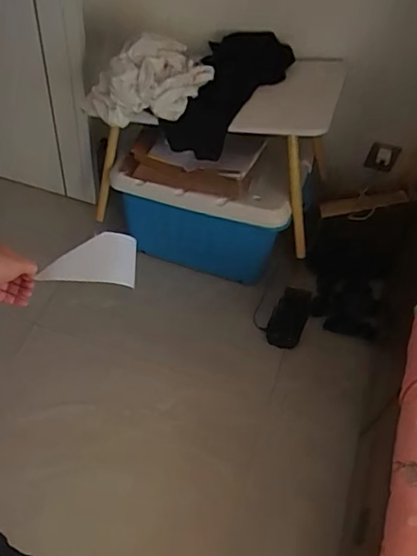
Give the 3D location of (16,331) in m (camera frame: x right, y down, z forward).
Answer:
(-0.641, 0.177, 1.611)

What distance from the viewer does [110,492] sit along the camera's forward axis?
1.359 meters

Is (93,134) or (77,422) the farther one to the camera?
(93,134)

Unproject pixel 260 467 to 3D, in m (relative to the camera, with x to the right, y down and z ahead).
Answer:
(0.146, 0.543, 1.419)

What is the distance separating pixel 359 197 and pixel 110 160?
81.7cm

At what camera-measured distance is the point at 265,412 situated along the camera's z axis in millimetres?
1561

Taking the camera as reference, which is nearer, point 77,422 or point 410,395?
point 410,395

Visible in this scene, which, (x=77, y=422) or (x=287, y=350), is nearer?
(x=77, y=422)

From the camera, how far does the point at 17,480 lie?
135.4cm

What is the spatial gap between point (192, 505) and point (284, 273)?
78.7 cm

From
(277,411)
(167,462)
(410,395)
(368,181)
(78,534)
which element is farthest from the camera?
(368,181)

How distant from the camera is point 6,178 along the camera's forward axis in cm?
210.4

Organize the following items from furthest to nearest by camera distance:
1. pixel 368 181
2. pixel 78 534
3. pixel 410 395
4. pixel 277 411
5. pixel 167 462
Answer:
pixel 368 181
pixel 277 411
pixel 167 462
pixel 78 534
pixel 410 395

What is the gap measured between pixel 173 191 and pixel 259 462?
0.833 metres

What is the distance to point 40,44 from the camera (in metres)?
1.681

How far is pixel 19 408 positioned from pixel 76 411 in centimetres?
18.1

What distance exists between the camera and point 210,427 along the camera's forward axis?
148.6cm

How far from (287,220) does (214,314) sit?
0.396 meters

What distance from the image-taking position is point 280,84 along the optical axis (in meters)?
1.561

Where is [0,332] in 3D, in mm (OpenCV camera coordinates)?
(-690, 178, 1600)

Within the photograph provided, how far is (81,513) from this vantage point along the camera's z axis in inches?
51.56

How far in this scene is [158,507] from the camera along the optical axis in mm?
1329

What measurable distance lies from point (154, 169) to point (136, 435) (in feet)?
2.612
